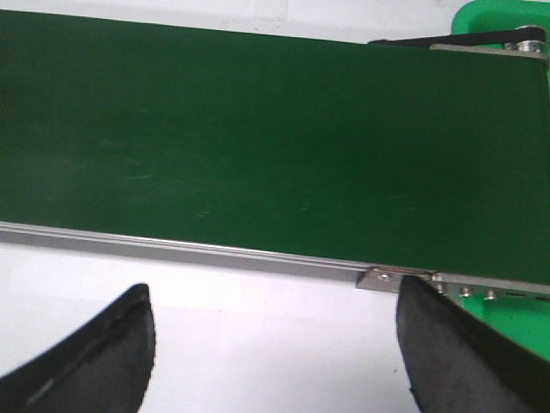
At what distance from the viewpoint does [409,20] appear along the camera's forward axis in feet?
1.25

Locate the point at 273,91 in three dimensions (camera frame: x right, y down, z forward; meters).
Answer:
(0.001, -0.069, 0.278)

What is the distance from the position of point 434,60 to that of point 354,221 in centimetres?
12.6

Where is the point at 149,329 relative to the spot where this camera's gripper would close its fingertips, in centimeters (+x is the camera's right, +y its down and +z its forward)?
(-3.4, 0.2, -1.0)

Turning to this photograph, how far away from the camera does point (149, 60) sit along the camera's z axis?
0.29 m

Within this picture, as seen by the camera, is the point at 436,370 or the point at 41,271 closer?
the point at 436,370

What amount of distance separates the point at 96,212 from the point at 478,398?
0.23 m

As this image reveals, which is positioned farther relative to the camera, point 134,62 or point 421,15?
point 421,15

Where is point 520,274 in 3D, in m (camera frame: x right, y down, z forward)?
(0.138, 0.043, 0.237)

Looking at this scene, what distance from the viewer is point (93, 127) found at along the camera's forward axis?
0.887 feet

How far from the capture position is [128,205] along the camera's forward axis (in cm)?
25.4

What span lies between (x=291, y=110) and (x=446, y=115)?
98 millimetres

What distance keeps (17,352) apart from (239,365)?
0.15 meters

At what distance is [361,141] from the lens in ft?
0.87

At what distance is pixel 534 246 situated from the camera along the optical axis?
24.3 centimetres

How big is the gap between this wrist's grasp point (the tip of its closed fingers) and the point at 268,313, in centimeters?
19.3

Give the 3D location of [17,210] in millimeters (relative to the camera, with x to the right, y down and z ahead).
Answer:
(-151, 8, 253)

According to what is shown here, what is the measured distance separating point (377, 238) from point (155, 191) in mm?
135

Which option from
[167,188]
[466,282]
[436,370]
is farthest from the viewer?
[167,188]

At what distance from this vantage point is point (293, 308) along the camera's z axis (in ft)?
0.99

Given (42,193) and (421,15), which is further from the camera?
(421,15)

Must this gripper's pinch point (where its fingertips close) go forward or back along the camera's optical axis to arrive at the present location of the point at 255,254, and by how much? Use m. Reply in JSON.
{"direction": "forward", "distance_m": 0.129}

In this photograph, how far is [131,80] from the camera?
28.1cm

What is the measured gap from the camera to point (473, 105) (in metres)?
0.27

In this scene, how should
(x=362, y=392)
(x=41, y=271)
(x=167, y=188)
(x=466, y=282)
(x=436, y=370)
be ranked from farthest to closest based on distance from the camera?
(x=41, y=271)
(x=362, y=392)
(x=167, y=188)
(x=466, y=282)
(x=436, y=370)

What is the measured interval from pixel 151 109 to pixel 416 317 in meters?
0.22

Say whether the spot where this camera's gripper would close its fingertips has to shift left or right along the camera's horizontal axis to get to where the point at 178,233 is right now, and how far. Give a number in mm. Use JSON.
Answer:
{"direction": "left", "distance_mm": 58}
